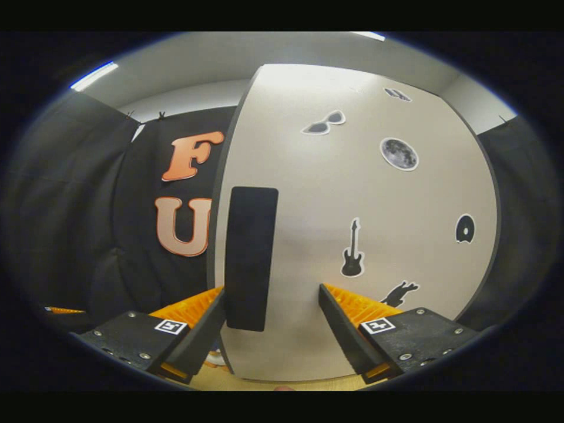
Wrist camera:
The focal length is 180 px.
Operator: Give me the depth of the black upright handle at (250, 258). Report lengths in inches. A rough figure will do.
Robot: The black upright handle at (250, 258) sits about 5in away.
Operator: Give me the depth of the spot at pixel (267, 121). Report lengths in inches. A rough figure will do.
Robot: The spot at pixel (267, 121) sits about 7in away.
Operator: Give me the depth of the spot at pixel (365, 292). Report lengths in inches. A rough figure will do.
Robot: The spot at pixel (365, 292) sits about 6in away.
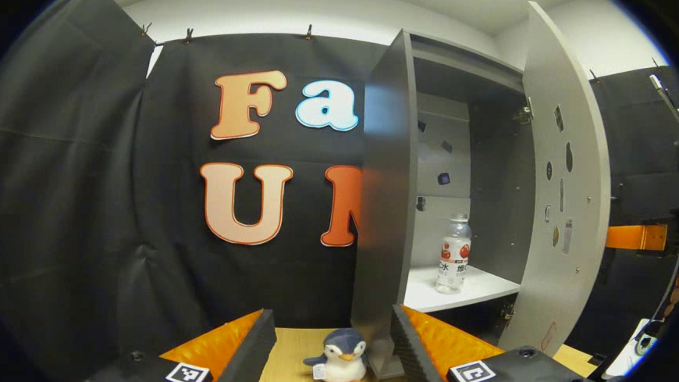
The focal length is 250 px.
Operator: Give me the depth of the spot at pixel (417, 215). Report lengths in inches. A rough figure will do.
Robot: The spot at pixel (417, 215) sits about 29in away.
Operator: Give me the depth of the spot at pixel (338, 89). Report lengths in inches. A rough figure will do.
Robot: The spot at pixel (338, 89) sits about 37in away.
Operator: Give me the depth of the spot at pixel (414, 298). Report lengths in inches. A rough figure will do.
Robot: The spot at pixel (414, 298) sits about 19in away.
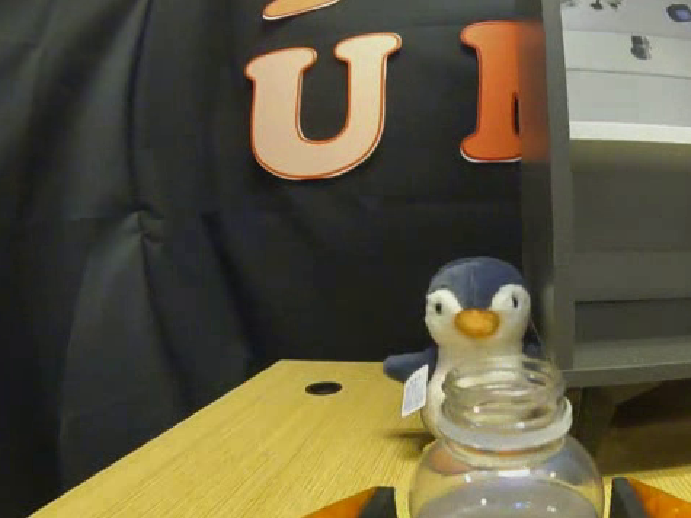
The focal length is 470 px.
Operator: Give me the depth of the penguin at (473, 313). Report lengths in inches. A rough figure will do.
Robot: The penguin at (473, 313) sits about 17in away.
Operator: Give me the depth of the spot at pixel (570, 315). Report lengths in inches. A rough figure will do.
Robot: The spot at pixel (570, 315) sits about 13in away.
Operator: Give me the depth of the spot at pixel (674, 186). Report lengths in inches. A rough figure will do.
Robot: The spot at pixel (674, 186) sits about 20in away.
